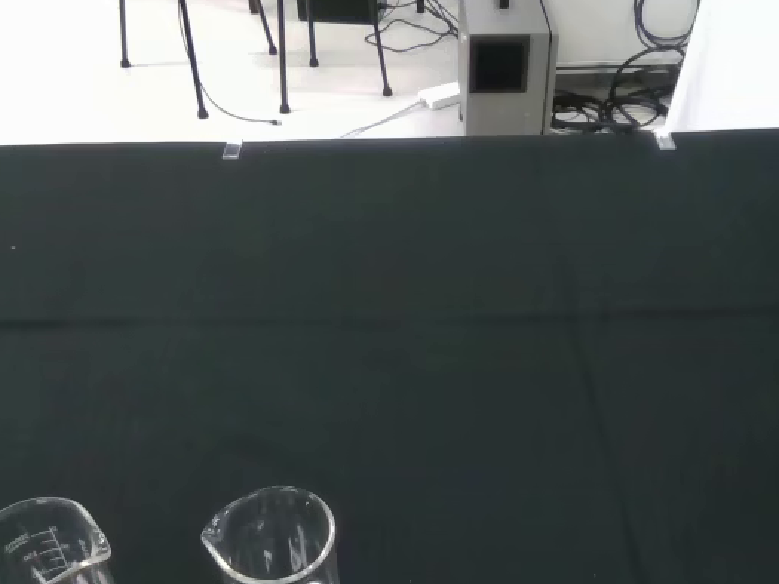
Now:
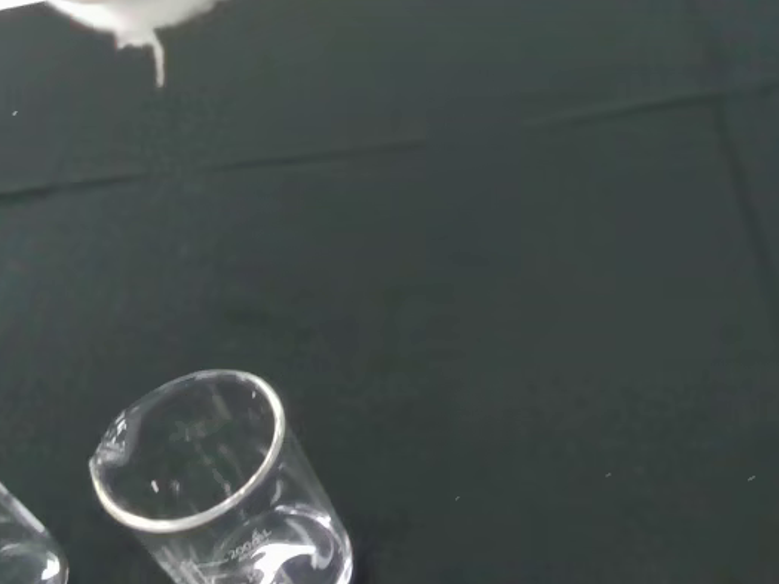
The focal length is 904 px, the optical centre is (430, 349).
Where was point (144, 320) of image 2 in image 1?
[161, 440]
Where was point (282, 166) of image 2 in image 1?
[260, 327]
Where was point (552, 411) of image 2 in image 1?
[471, 527]
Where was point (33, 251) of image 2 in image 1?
[55, 375]
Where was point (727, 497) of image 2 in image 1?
out of view
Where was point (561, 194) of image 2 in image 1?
[470, 374]
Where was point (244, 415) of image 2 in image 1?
[295, 519]
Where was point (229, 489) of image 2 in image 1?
[270, 568]
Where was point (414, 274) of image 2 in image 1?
[369, 422]
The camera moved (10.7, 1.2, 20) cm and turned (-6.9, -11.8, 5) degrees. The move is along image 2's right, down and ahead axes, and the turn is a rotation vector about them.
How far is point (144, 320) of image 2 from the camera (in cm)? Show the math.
In image 1: (161, 440)
Lens distortion: small
Without the rotation = (161, 440) rotated by (6.9, 11.8, -5) degrees = (359, 343)
Parallax in x = 359 - 144 = 215 px
Pixels from centre = 359 - 430 = -71 px
Depth = (focal length * move right - pixels from centre * move ahead) / parallax = (904 * 10.7 - (-71) * 20) / 215 = (9672.8 - (-1420)) / 215 = 11092.8 / 215 = 51.6 cm
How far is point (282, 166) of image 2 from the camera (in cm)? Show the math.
In image 1: (260, 327)
Lens distortion: small
Without the rotation = (260, 327) rotated by (6.9, 11.8, -5) degrees = (441, 225)
Parallax in x = 441 - 282 = 159 px
Pixels from centre = 441 - 430 = 11 px
Depth = (focal length * move right - pixels from centre * move ahead) / parallax = (904 * 10.7 - 11 * 20) / 159 = (9672.8 - 220) / 159 = 9452.8 / 159 = 59.5 cm
